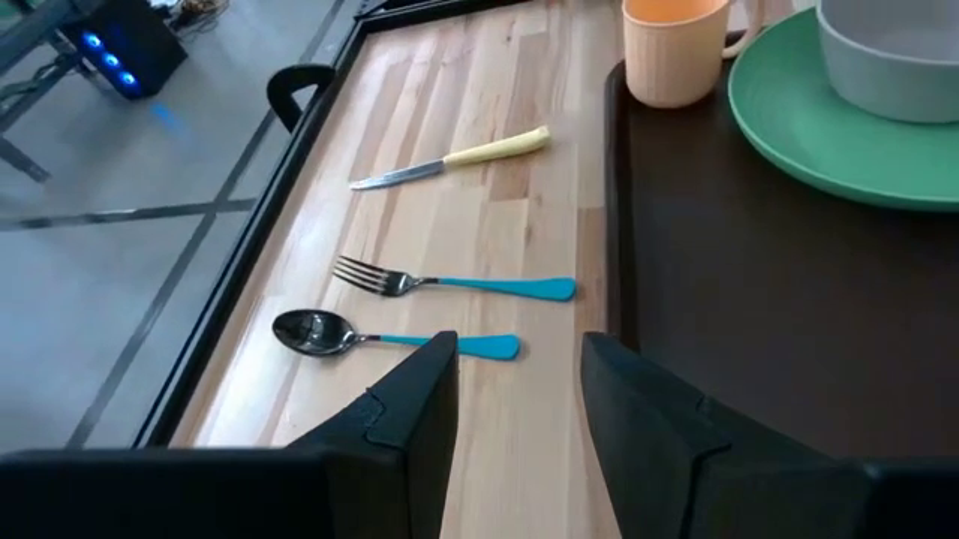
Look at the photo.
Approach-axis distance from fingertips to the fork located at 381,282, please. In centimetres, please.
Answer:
29.2 cm.
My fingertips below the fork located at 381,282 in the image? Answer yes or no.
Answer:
Yes.
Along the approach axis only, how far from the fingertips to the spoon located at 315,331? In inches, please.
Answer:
9.8 in.
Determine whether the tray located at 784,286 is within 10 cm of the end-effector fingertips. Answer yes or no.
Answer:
No.
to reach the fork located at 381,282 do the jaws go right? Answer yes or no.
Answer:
No.
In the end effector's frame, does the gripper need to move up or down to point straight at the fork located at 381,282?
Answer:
Down.
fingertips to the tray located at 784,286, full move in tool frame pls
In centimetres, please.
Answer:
Right: 18.9 cm, down: 6.2 cm and forward: 20.3 cm.
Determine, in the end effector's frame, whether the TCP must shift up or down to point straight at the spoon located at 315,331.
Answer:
Down.
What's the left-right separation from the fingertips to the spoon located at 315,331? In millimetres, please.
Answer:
Left: 144 mm.
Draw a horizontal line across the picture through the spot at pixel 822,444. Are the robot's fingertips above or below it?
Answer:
Above.
